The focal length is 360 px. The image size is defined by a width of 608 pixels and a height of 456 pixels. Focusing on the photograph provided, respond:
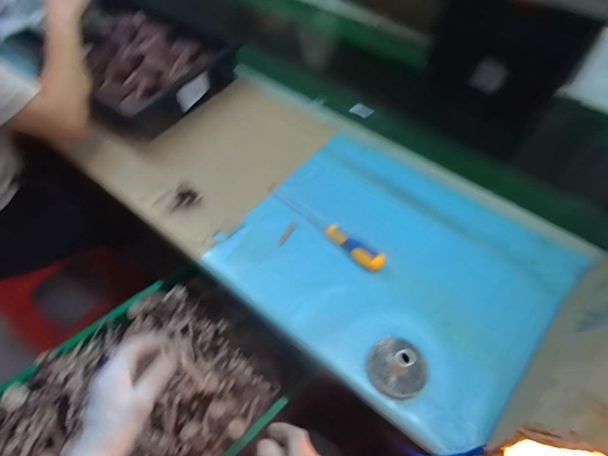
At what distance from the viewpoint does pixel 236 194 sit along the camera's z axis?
66.7cm

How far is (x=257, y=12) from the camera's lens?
1.73 m

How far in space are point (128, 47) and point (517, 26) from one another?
851 millimetres

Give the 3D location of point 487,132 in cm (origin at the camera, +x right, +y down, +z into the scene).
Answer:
(44.3, -23.1, 90.7)

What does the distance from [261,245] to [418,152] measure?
405mm

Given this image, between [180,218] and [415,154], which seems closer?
[180,218]

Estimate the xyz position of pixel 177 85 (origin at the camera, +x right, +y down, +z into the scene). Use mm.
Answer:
(-257, -287, 723)

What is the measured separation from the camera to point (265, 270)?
0.59m

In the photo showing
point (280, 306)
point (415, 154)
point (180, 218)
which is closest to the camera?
point (280, 306)

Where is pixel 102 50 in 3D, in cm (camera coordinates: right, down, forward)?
(-46.1, -40.4, 80.8)

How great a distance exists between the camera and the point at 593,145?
0.76 m

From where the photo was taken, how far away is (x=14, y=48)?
836mm

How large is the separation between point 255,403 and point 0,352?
3.697 ft

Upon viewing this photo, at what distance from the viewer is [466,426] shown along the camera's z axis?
18.36 inches

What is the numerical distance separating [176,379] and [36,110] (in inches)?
20.53

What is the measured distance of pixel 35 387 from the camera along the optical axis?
601mm

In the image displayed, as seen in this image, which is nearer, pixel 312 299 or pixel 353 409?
pixel 312 299

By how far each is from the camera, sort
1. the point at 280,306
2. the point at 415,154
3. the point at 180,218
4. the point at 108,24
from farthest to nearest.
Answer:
the point at 108,24 → the point at 415,154 → the point at 180,218 → the point at 280,306

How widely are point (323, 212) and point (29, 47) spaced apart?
2.748 ft

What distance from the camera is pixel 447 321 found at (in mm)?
564

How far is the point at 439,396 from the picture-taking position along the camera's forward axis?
1.607 ft

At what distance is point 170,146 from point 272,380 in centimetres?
50.6

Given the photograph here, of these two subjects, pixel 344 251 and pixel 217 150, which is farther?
pixel 217 150
